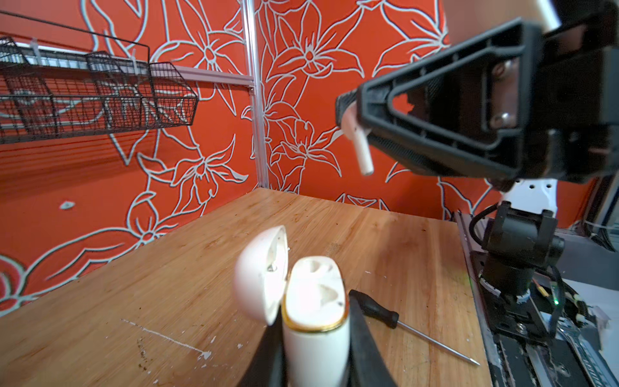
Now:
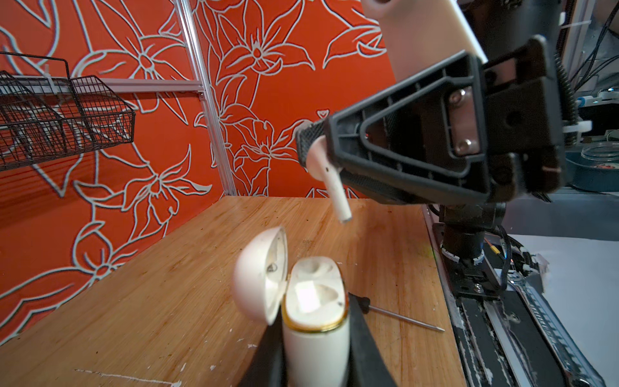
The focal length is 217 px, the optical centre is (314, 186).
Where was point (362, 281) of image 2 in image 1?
[391, 295]
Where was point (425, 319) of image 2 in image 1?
[457, 347]
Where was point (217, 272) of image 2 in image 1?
hidden
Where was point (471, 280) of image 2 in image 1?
[513, 318]
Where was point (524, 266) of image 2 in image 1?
[578, 316]
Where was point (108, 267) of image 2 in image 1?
[153, 234]
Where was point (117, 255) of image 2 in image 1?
[161, 225]
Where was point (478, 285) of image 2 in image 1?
[521, 326]
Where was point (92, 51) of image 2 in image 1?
[168, 41]
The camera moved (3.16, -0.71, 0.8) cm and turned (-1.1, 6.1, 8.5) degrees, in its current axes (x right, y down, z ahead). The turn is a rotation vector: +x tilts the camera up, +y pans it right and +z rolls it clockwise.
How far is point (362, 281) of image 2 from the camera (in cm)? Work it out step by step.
Same point in image 1: (391, 295)
Lens distortion: small, but non-square pixels can throw off triangulation
Depth: about 39.4 cm
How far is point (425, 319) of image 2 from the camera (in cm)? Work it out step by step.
Same point in image 1: (457, 347)
Lens distortion: small, but non-square pixels can throw off triangulation
Depth: about 31.7 cm
